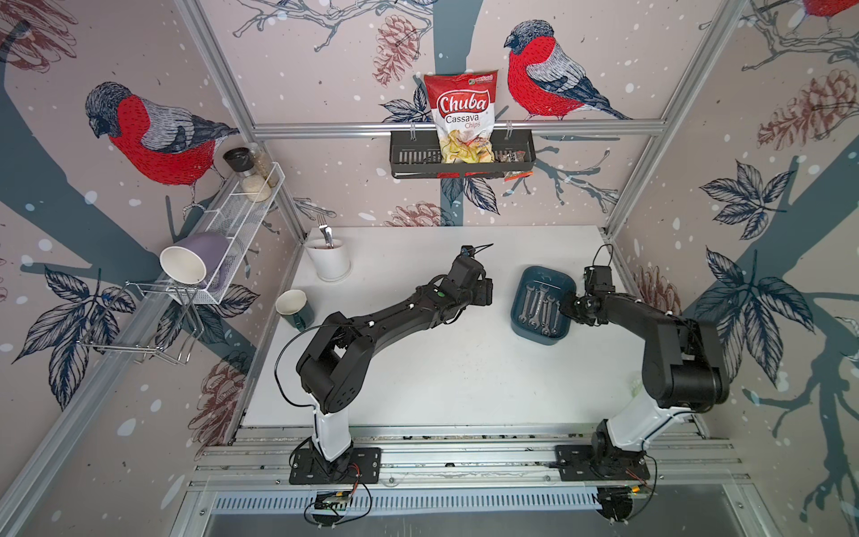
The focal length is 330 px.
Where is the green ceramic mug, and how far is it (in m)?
(292, 304), 0.935 m
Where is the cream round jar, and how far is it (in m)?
(252, 184), 0.849 m
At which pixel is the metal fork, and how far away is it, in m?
(321, 222), 1.083 m
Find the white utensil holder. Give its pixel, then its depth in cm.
(332, 262), 102.4 cm
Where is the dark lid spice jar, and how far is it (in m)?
(241, 163), 0.793 m
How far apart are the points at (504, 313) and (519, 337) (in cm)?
9.3
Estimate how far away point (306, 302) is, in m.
0.92
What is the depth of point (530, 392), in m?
0.86
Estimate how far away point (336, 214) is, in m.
1.23
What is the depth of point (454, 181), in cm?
114.6
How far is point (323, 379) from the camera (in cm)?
48.1
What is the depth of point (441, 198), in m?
1.19
